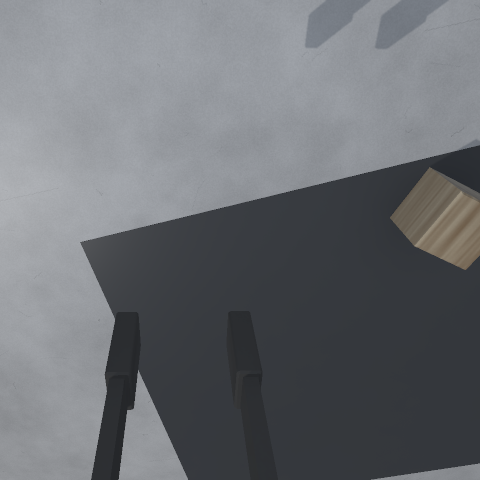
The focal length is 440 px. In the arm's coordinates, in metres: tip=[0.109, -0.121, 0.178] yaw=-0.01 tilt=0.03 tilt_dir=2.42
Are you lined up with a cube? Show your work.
Cube: pixel (449, 219)
Where the gripper would land: (187, 164)
Gap right in the picture ≈ 0.127 m
Gap up in the picture ≈ -0.016 m
Picture right, in the arm's axes = (cos(yaw), sin(yaw)) = (cos(-0.01), sin(-0.01)) = (1.000, -0.010)
Picture up, in the arm's axes = (-sin(yaw), cos(yaw)) = (0.010, 1.000)
Move = gap right * picture right + gap up * picture up = 0.127 * (1.000, -0.010) + (-0.016) * (0.010, 1.000) = (0.127, -0.017) m
Goal = tip + move = (0.109, -0.121) + (0.127, -0.017) = (0.236, -0.138) m
Distance to move = sqrt(0.127^2 + (-0.017)^2) = 0.128 m
Lined up (within 0.02 m)? 0.128 >= 0.02, so no
